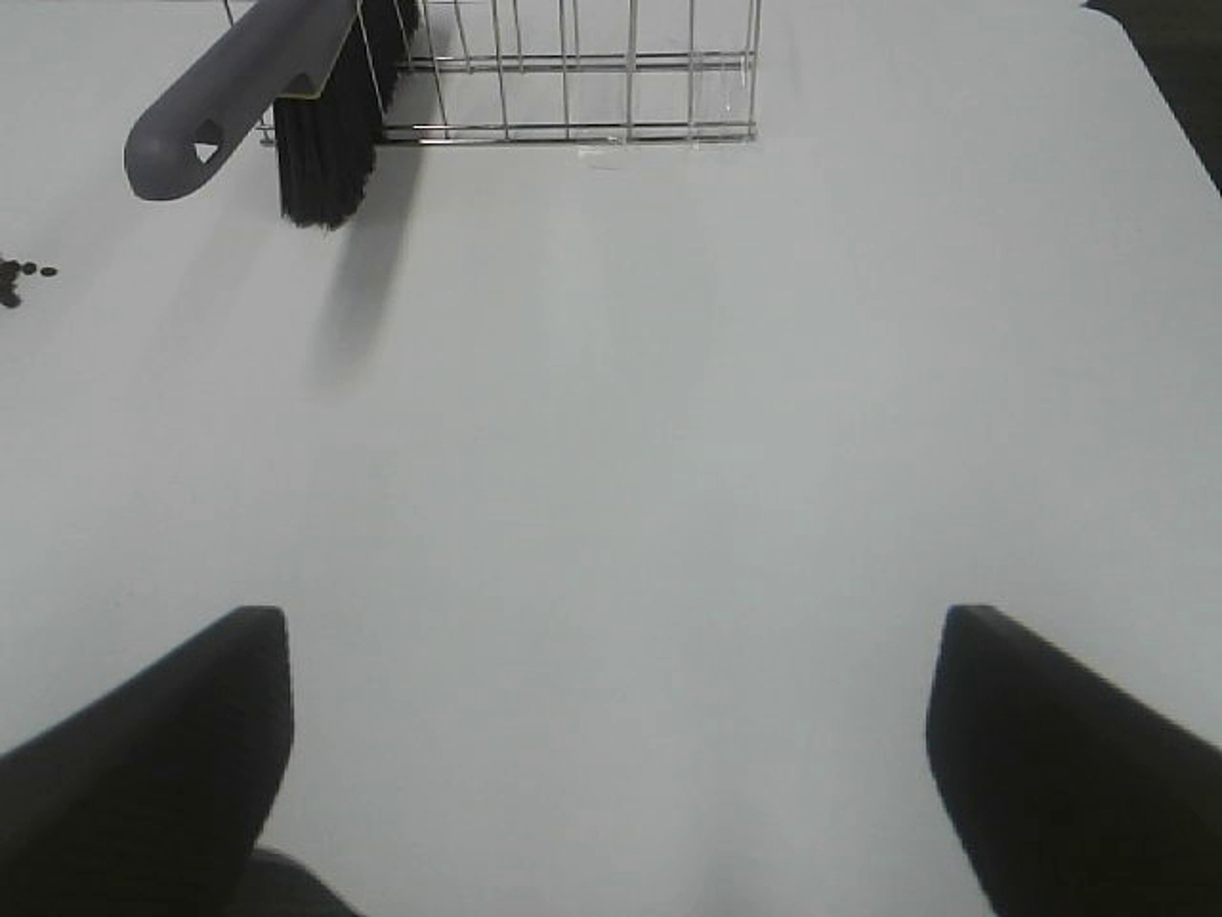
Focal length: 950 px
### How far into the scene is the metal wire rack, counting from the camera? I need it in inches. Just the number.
24.9

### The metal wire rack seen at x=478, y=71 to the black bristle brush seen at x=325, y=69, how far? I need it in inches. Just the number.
6.4

